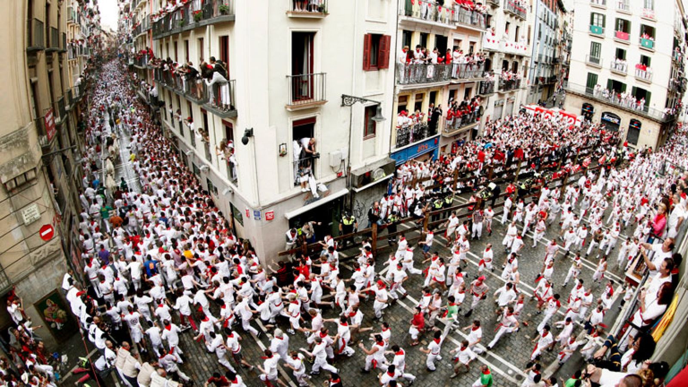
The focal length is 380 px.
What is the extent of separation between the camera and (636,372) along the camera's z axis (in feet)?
21.8

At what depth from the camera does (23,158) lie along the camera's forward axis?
1033cm

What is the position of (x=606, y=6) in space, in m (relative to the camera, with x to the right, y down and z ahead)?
(25.01, -17.79, 36.16)

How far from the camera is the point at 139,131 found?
28609mm

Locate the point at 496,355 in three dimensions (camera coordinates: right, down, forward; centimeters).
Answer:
(430, 455, 1070)

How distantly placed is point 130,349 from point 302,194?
294 inches

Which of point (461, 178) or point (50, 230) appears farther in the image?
point (461, 178)

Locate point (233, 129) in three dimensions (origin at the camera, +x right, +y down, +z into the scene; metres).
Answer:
(-4.05, -2.34, 13.89)

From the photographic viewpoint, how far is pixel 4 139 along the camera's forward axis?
984 cm

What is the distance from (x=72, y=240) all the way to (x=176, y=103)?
36.2 ft

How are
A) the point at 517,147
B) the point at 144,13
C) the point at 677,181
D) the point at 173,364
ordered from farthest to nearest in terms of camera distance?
the point at 144,13 > the point at 517,147 > the point at 677,181 > the point at 173,364

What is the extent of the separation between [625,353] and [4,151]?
50.5 feet

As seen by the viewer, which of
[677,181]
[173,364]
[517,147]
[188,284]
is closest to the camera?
[173,364]

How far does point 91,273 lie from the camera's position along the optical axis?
11930mm

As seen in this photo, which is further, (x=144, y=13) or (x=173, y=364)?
(x=144, y=13)

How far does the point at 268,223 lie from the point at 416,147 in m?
10.5

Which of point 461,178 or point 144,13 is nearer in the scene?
point 461,178

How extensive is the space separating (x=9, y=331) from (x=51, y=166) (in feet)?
19.5

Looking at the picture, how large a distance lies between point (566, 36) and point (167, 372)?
223 feet

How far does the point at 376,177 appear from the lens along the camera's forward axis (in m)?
17.2

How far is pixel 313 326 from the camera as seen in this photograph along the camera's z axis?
32.4 feet

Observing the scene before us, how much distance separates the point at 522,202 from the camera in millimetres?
16719

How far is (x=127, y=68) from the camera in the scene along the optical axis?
54.2 m
